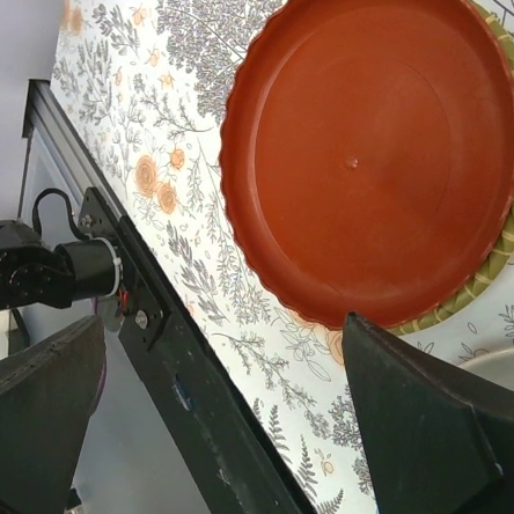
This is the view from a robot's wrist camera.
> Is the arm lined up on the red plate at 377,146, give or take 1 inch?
No.
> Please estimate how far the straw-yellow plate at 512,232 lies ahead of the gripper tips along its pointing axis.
Roughly 1.8 inches.
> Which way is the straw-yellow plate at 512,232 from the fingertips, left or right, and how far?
4.6 inches to the right.
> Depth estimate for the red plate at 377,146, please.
Roughly 9.0 inches.
